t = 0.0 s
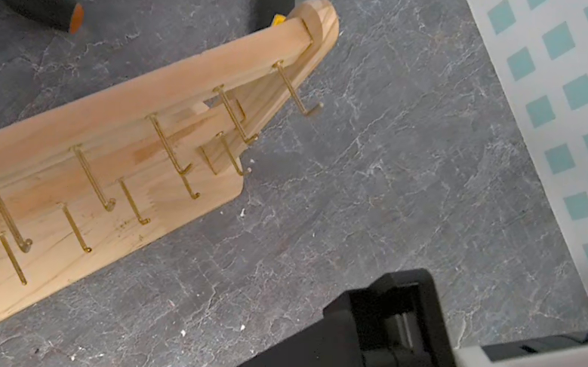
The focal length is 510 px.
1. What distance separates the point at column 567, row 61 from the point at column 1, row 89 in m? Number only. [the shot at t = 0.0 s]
0.616
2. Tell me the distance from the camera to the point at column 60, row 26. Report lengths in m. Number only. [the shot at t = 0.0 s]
0.400
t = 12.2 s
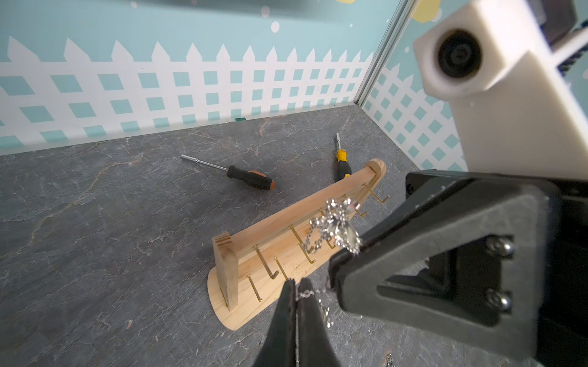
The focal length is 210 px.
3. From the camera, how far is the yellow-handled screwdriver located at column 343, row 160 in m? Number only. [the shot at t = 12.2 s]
0.529
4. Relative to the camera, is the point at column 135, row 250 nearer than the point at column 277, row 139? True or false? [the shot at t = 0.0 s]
True.
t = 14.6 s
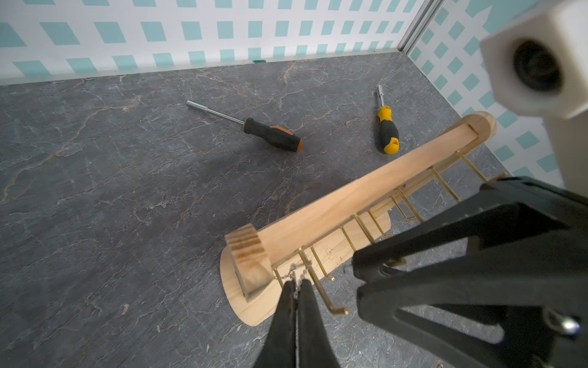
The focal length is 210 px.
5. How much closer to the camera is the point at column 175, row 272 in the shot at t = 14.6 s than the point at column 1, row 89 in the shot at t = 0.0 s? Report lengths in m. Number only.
0.144
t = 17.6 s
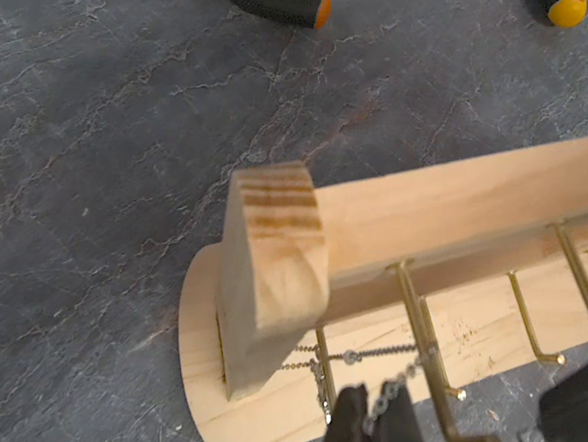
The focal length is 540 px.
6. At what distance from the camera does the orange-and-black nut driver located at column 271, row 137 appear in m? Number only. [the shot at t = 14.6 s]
0.326
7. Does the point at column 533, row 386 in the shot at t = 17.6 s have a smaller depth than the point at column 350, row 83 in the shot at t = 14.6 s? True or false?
True.
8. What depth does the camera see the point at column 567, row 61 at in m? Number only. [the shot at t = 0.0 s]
0.676
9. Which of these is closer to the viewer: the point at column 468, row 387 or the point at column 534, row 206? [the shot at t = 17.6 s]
point at column 534, row 206
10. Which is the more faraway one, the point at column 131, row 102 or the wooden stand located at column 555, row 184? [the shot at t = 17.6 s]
point at column 131, row 102
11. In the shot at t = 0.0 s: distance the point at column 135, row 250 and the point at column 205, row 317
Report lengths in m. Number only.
0.077
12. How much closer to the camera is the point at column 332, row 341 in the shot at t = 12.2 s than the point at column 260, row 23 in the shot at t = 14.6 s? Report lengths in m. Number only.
0.114
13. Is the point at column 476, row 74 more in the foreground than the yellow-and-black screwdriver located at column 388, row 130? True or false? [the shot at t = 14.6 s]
False.
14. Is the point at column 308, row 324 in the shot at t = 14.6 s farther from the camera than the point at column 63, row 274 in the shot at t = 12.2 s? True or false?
False.
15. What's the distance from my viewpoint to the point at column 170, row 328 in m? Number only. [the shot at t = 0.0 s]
0.387
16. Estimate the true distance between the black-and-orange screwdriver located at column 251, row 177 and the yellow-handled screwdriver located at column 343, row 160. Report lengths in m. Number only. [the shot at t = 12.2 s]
0.243
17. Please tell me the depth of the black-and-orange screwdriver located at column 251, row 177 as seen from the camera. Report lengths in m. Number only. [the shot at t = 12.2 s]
0.414
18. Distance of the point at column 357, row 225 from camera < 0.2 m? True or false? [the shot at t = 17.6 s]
True.
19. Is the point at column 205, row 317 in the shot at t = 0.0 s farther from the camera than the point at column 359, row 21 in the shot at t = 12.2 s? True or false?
False.
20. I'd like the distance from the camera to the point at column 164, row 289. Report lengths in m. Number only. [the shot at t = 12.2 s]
0.292
